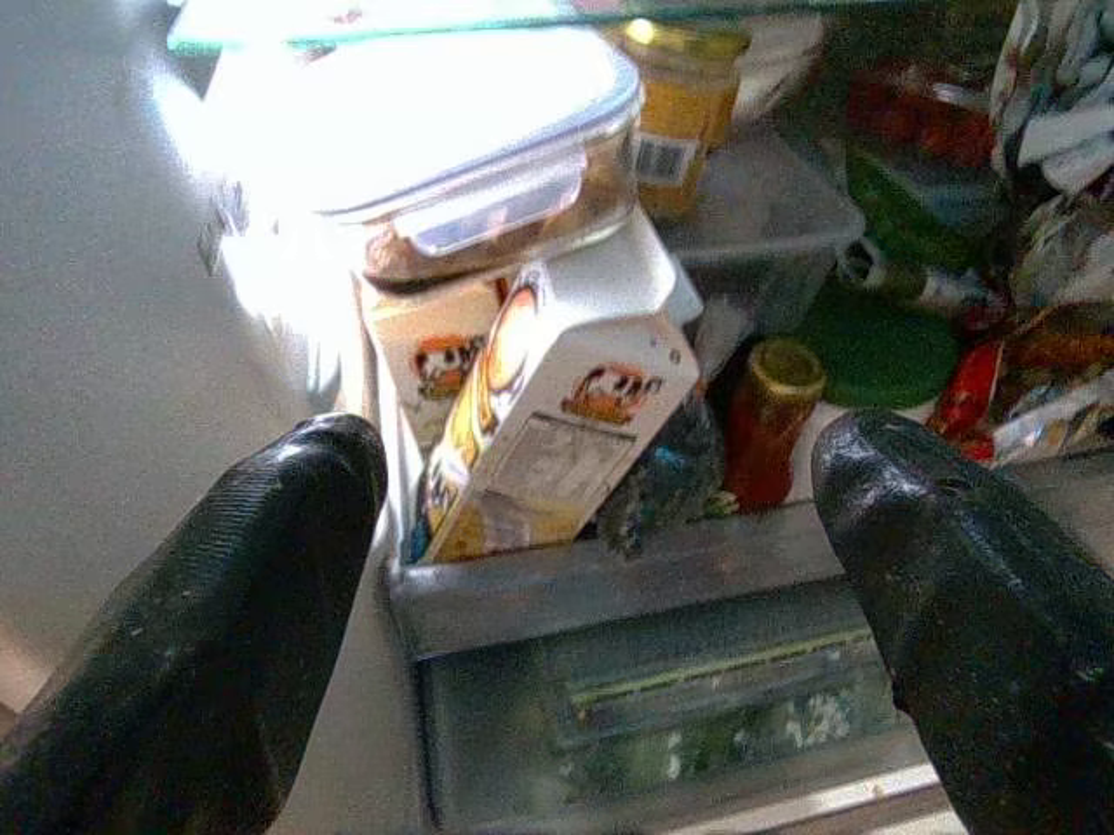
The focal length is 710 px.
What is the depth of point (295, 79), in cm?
23.1
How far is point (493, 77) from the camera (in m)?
0.248
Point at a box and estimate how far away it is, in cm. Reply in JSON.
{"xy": [582, 369], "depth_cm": 28.7}
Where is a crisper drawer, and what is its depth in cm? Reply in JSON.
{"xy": [644, 721], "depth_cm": 42.5}
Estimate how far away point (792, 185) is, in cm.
36.4
